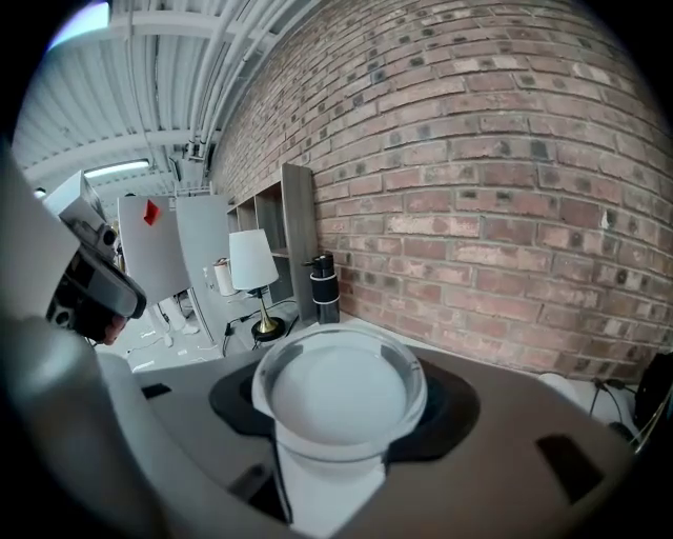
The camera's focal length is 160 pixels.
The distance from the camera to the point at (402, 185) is thirty-seven centimetres.
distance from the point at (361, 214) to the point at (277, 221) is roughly forty-seven centimetres
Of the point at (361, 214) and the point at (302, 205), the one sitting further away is the point at (302, 205).
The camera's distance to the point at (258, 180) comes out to ninety-one centimetres.
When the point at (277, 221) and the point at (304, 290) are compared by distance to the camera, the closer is the point at (304, 290).
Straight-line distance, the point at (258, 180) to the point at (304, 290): eighty-three centimetres.
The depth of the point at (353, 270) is fifty-six centimetres.
